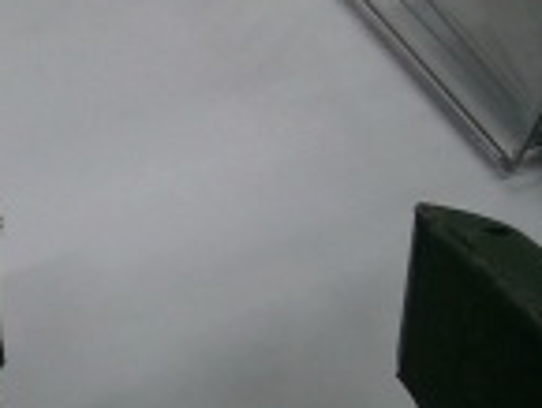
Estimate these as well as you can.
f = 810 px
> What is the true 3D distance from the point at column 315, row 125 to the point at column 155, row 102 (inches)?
1.2 inches
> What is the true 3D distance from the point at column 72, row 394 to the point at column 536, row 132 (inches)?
3.4 inches
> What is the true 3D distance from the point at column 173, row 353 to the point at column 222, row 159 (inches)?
1.6 inches
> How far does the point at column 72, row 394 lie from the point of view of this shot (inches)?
4.7 inches
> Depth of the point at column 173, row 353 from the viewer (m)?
0.126 metres
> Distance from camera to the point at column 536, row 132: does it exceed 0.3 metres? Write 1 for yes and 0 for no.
0
